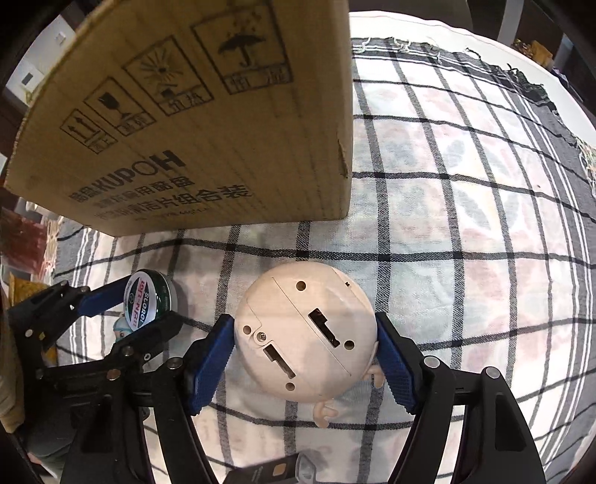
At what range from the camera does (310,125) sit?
6.0 centimetres

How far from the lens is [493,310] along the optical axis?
11.3cm

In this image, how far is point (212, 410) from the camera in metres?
0.131

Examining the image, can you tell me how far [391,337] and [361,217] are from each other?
0.081 m

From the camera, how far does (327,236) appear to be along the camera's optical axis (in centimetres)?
14.5

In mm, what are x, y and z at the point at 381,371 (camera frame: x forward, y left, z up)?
(97, -39, -56)

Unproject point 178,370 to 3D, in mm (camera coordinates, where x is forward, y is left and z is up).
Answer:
(69, 46, -42)

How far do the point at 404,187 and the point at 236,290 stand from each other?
13.4 cm

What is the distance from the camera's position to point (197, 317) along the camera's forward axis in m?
0.149

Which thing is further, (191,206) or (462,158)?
(462,158)

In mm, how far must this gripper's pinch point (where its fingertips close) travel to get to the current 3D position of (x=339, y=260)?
42

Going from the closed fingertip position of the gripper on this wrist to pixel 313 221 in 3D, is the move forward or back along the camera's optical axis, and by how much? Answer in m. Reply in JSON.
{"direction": "forward", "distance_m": 0.019}

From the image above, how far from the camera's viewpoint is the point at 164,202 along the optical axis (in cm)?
11.0

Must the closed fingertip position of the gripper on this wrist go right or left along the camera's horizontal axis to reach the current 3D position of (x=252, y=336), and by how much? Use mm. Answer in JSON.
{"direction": "left", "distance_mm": 23}

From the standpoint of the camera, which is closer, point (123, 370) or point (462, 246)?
point (123, 370)

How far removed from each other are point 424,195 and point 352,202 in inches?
2.07

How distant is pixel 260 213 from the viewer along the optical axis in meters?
0.133

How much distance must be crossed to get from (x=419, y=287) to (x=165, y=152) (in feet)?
0.483

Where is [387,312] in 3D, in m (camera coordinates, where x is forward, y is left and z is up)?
(0.128, -0.051, -0.034)

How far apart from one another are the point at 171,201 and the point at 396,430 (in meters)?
0.195

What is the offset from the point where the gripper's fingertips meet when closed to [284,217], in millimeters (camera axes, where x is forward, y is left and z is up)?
(10, 11, 60)

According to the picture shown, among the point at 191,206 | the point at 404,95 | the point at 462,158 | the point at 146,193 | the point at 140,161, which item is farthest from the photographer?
the point at 404,95

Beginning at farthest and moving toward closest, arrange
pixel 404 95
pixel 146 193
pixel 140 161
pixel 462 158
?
pixel 404 95, pixel 462 158, pixel 146 193, pixel 140 161

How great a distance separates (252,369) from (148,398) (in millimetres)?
51

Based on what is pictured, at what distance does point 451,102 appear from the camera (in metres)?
0.154

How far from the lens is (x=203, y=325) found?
146 mm
